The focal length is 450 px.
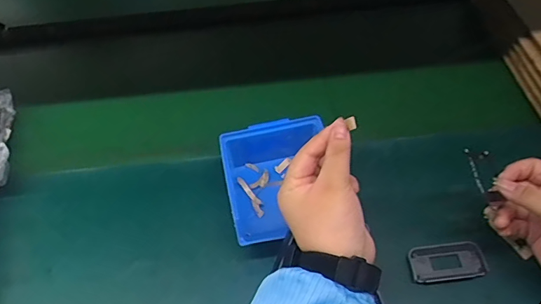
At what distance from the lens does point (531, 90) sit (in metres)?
0.60

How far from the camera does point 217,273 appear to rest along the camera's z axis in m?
0.50

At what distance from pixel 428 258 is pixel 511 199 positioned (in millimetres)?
105

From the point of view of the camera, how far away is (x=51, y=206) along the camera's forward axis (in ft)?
1.86

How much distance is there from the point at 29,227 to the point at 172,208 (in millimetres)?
179

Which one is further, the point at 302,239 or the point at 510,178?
the point at 510,178

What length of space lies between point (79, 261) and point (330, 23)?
59.0 cm

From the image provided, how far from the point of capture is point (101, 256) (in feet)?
1.73

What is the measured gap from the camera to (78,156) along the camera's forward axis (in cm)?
64.3

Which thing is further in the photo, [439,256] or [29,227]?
[29,227]

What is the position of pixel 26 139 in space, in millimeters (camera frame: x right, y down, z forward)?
(-352, -19, 656)

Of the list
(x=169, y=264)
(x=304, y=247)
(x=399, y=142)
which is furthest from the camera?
(x=399, y=142)

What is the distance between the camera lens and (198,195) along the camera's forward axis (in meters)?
0.56

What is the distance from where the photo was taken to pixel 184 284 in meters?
0.50

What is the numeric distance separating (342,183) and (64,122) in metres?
0.47

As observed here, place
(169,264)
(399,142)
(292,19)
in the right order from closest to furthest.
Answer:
(169,264) < (399,142) < (292,19)

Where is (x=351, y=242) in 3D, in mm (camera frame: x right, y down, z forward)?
(66, 74, 371)

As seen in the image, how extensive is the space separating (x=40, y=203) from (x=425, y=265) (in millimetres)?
465

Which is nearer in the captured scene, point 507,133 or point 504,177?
point 504,177

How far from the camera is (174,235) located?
53.2cm

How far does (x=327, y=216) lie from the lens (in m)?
0.38

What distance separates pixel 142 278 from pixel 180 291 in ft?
0.15

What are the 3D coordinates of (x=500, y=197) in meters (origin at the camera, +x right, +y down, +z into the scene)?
(0.222, 0.044, 0.438)
